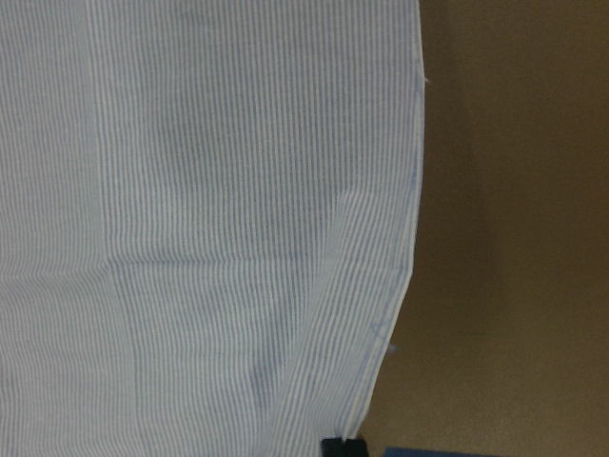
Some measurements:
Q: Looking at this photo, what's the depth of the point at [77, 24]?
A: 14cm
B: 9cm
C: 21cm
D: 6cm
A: C
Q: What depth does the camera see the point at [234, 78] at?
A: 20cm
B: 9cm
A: A
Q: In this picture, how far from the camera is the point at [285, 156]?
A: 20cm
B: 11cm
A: A
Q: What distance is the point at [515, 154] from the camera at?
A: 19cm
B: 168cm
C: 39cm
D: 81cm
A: A
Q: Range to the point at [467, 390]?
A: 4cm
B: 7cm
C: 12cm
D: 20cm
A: D
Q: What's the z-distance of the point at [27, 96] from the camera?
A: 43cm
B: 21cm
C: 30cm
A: B
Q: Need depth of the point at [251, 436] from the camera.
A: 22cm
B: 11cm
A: A
